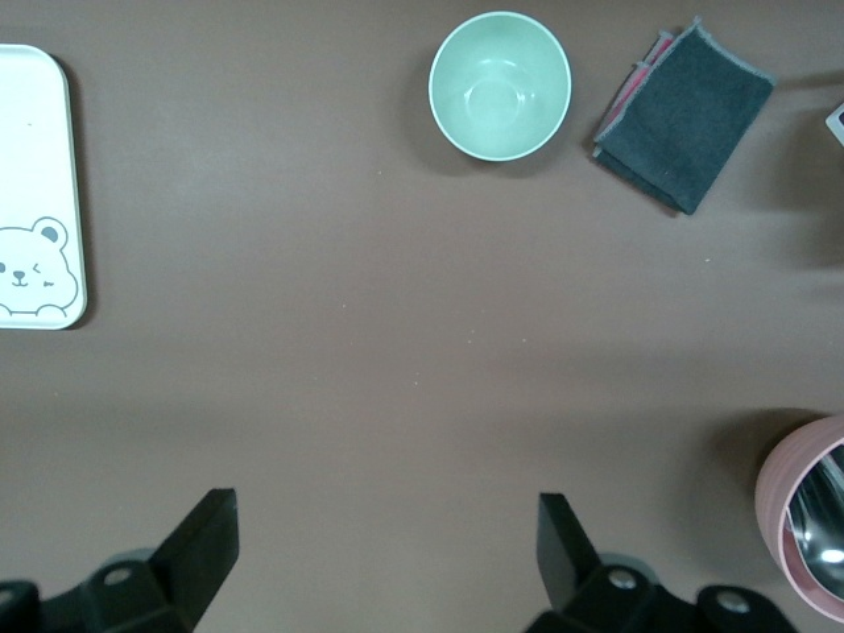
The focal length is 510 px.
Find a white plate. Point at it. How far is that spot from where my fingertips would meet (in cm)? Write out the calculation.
Where the fingertips would meet: pixel (391, 504), depth ≈ 16.4 cm
White plate: pixel (42, 267), depth ≈ 50.7 cm
Forward = object depth - fingertip depth = 50.7 - 16.4 = 34.3 cm
Right of the fingertips ≈ -37.3 cm
Down from the fingertips ≈ -11.1 cm
Distance = √(forward² + right² + down²) = √(34.3² + (-37.3)² + (-11.1)²) = 51.9 cm
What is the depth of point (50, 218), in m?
0.498
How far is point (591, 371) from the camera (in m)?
0.521
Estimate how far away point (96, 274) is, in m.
0.512
